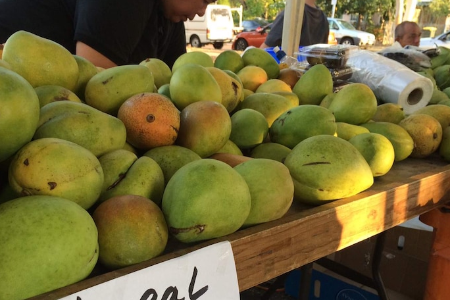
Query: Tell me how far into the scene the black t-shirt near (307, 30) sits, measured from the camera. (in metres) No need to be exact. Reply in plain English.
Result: The estimated depth of the black t-shirt near (307, 30) from the camera is 4.1 m.
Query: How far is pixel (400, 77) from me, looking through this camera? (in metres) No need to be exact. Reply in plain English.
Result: Pixel (400, 77) lies at roughly 2.4 m from the camera.
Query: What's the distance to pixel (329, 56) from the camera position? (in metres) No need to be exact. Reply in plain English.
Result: From the look of it, pixel (329, 56) is 2.6 m from the camera.
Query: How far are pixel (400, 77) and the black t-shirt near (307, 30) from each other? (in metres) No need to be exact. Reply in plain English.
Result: Pixel (400, 77) and the black t-shirt near (307, 30) sit about 1.8 m from each other.
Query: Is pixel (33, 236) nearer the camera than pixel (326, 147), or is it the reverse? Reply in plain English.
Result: In the depth comparison of pixel (33, 236) and pixel (326, 147), the closer one is pixel (33, 236).
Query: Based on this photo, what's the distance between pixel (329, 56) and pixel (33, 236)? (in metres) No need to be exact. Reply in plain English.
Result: The actual distance between pixel (329, 56) and pixel (33, 236) is close to 1.7 m.
